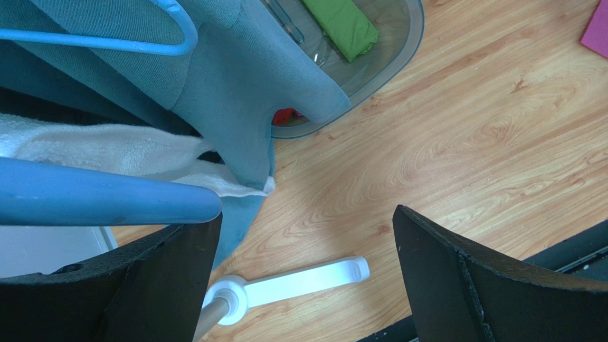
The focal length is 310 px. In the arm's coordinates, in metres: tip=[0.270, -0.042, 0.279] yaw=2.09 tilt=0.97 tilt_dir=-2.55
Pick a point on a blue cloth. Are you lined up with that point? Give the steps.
Blue cloth: at (248, 75)
Where the gripper would land if it went straight down: (326, 206)
Gap right in the picture ≈ -0.037 m
Gap up in the picture ≈ 0.078 m
Picture right, in the arm's axes = (cos(yaw), sin(yaw)) = (cos(2.09), sin(2.09)) = (-0.496, 0.868)
Picture up, in the arm's axes = (-sin(yaw), cos(yaw)) = (-0.868, -0.496)
Move = gap right × picture right + gap up × picture up = -0.037 × (-0.496, 0.868) + 0.078 × (-0.868, -0.496) = (-0.049, -0.071) m
Target = tip + move = (0.270, -0.042) + (-0.049, -0.071) = (0.221, -0.113) m
Length of the move = √((-0.049)² + (-0.071)²) = 0.086 m
Lined up (within 0.02 m)? 0.086 ≥ 0.02, so no
